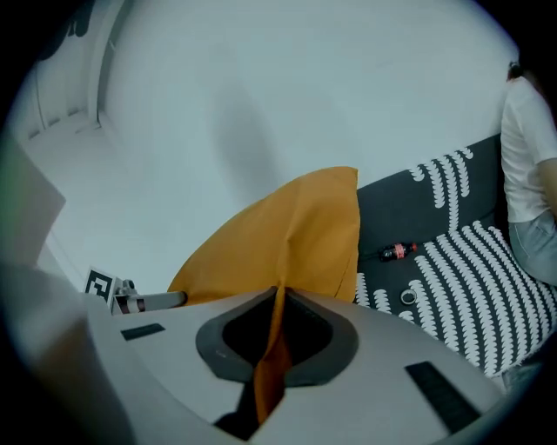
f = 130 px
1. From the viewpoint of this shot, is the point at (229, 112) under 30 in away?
yes
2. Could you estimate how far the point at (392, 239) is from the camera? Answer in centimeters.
44.9
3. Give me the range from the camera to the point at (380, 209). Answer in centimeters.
43.4
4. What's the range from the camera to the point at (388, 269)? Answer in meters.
0.431
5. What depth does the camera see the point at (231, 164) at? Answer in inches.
22.9
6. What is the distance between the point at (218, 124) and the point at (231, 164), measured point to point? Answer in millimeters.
195
